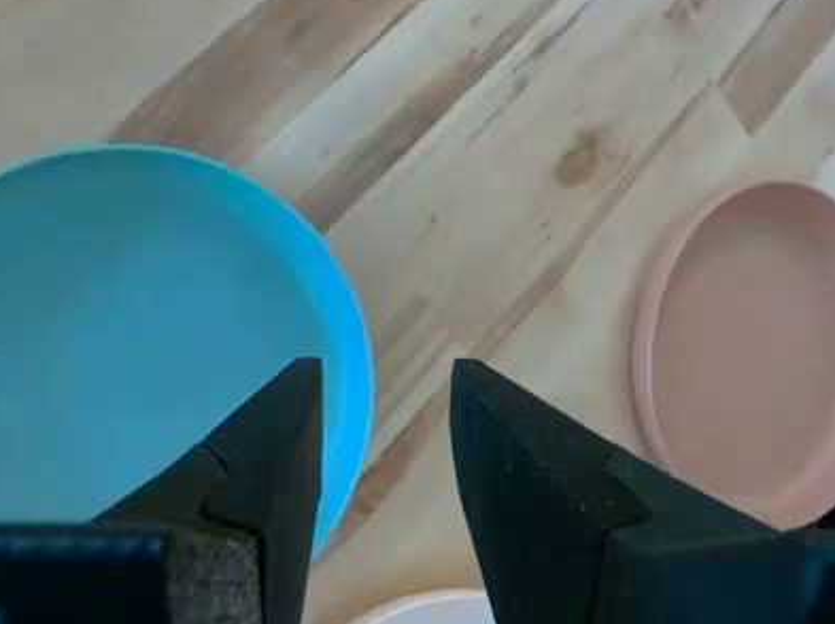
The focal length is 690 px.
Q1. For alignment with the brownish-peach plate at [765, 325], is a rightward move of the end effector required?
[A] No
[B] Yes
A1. [B]

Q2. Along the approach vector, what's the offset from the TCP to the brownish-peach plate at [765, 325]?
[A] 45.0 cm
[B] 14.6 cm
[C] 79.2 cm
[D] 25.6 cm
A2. [D]

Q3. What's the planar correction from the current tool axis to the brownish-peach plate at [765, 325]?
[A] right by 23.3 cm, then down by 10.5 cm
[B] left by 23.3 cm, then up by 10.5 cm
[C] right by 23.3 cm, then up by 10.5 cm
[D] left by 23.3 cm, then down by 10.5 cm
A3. [A]

